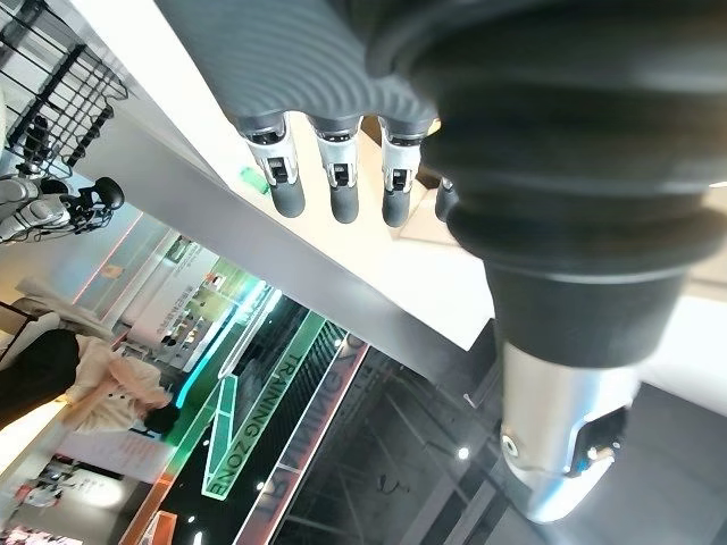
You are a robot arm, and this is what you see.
Find the distance between the point at (300,80) and the camera. Tell me briefly. Answer: The point at (300,80) sits about 0.076 m away.
For this image, determine the depth of the point at (566,355). Tell me briefly. Answer: The camera is 0.073 m from the point at (566,355).
Please compare the point at (574,488) and the point at (16,200) and say which is nearer to the camera. Tell me briefly. Answer: Closer: the point at (574,488)
Tell me how far into the scene the point at (601,386) sits, measured from the camera. Tell me briefly. Answer: Its depth is about 0.074 m.
Find the distance between the point at (624,424) and the camera. Tell me briefly. Answer: Roughly 0.085 m.
Quick one: depth of the point at (241,30)? Tell me briefly. Answer: I'd estimate 0.067 m.
